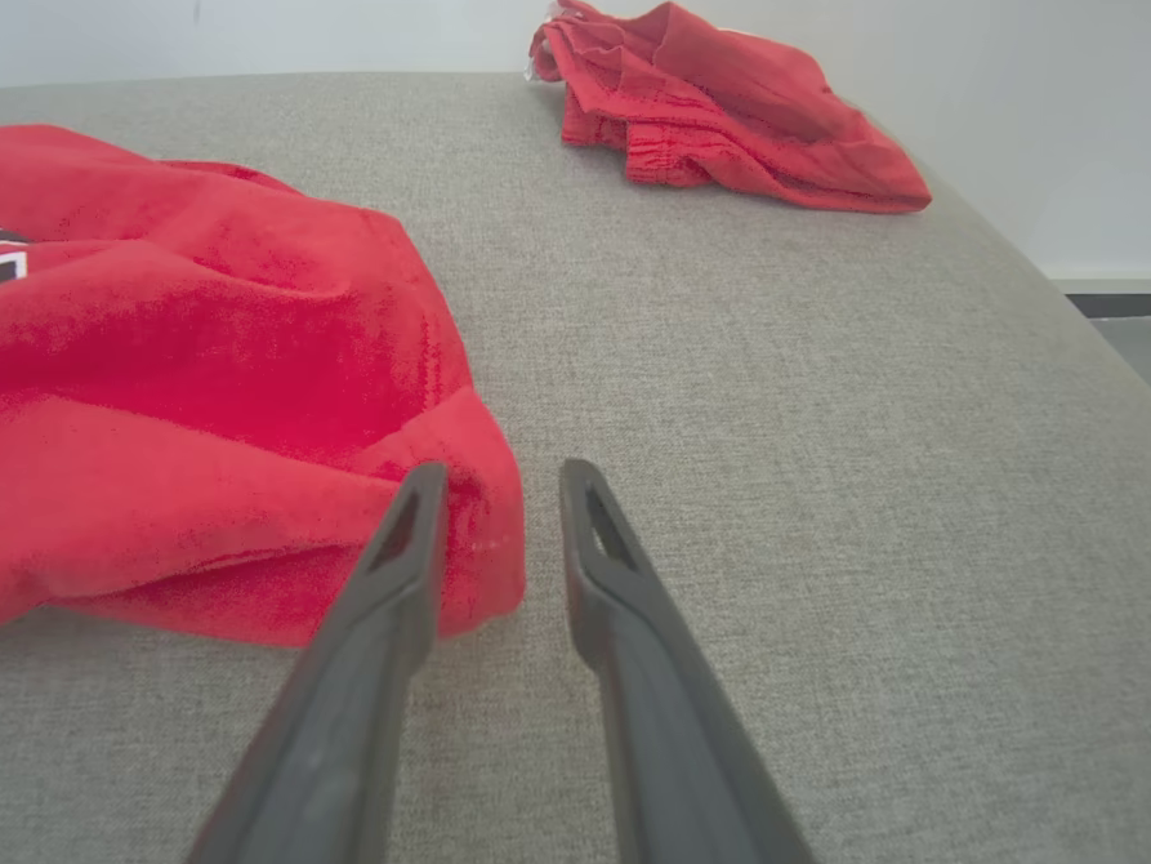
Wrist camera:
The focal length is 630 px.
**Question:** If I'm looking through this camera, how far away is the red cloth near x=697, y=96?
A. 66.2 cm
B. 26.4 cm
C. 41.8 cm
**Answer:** B. 26.4 cm

